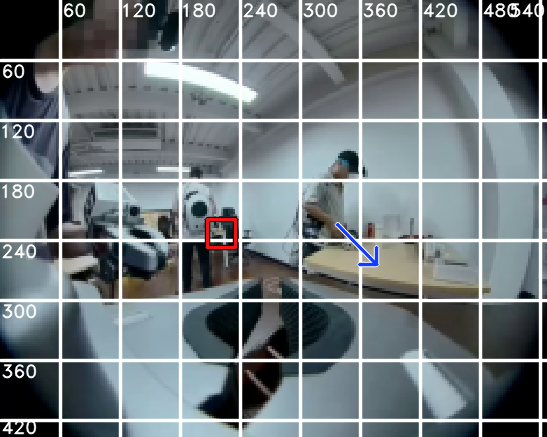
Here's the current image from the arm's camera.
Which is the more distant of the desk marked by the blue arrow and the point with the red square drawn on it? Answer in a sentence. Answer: It's the point with the red square drawn on it.
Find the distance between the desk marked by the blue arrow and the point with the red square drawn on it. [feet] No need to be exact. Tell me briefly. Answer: Roughly 7 ft in a straight line.
